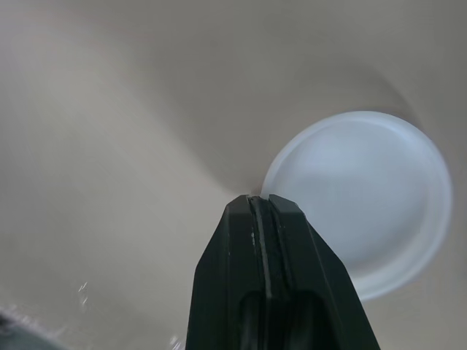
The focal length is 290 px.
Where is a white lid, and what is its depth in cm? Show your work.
Position in the image: (367, 178)
Edges: (308, 128), (432, 257)
Size in the image = sqrt((432 - 308)^2 + (257 - 128)^2) = 179 px
Actual size: about 5.5 cm
Depth = focal length * actual size / size in the image = 290 * 5.5 / 179 = 8.9 cm
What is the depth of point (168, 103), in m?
0.105
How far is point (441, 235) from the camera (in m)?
0.085
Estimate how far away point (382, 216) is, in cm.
9.8
